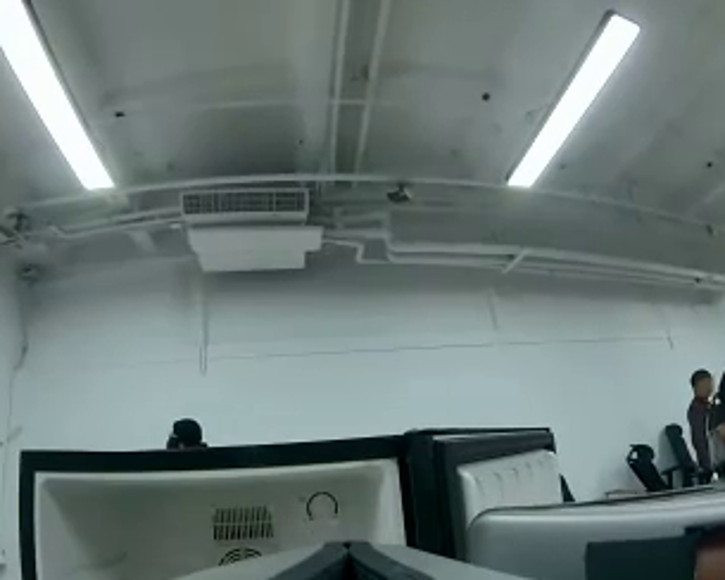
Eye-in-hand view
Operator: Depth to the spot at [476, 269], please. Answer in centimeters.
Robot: 348 cm
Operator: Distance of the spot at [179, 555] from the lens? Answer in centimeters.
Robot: 38 cm
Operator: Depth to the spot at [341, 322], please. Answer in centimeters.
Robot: 297 cm
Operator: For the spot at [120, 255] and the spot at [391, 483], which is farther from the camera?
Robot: the spot at [120, 255]
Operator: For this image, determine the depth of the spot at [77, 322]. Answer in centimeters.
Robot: 255 cm
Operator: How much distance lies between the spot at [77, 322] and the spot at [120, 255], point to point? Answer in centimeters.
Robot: 70 cm
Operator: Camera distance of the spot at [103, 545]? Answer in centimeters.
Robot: 30 cm
